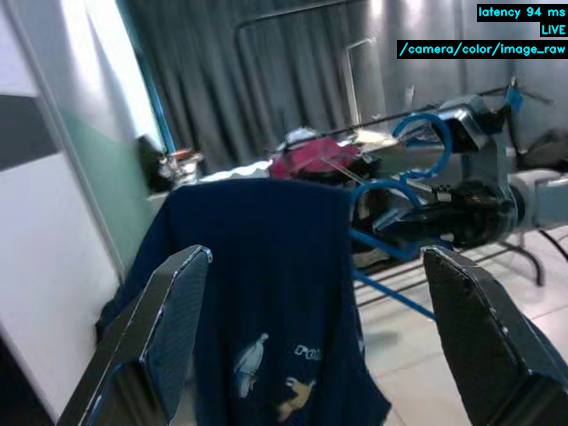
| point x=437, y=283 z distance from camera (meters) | 0.10 |
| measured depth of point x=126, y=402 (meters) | 0.07 |
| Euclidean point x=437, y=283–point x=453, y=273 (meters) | 0.01 |
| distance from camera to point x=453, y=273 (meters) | 0.09 |
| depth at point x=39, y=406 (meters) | 0.88 |
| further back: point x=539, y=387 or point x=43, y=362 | point x=43, y=362 |
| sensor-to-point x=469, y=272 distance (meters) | 0.09 |
